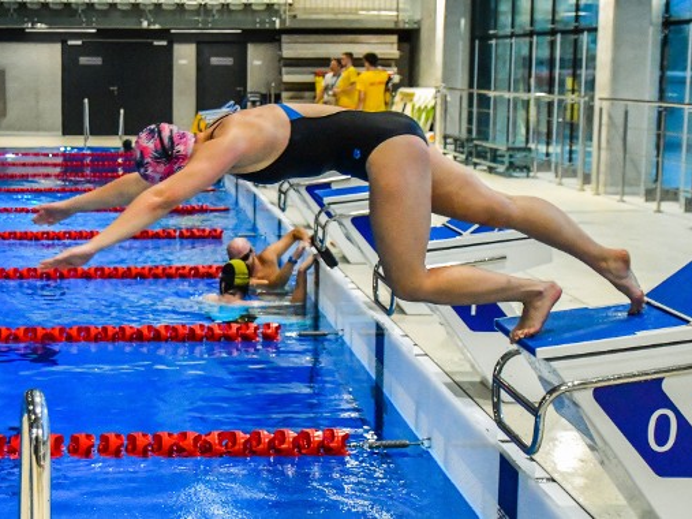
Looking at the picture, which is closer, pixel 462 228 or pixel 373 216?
pixel 373 216

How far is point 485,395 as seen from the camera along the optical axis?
5259 mm

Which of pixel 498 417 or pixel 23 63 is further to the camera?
pixel 23 63

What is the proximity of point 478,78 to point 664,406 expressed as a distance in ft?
65.1

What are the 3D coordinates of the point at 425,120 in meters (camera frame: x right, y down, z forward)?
(1.18, -2.06, 18.60)

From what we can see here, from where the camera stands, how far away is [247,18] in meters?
26.0

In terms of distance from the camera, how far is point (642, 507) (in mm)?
3782

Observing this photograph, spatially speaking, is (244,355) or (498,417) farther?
(244,355)

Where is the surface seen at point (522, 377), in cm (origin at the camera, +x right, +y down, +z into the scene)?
(72, 48, 511)

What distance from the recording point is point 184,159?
155 inches

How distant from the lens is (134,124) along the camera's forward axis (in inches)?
1099

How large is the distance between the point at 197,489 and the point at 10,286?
480cm

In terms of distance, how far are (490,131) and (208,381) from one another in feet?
45.2

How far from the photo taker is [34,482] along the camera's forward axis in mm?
2516

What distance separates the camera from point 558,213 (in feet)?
13.6

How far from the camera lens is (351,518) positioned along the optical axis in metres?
4.50

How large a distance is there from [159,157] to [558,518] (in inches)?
64.9

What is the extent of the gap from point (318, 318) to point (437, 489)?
334 centimetres

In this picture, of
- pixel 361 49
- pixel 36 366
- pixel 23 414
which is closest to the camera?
pixel 23 414

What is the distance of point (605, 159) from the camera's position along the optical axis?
1410 cm

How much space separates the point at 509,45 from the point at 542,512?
18.1m

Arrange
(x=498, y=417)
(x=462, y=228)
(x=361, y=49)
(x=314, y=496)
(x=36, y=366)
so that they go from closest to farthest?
(x=498, y=417), (x=314, y=496), (x=462, y=228), (x=36, y=366), (x=361, y=49)

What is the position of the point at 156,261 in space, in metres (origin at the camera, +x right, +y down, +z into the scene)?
(-1.59, 0.02, 10.45)
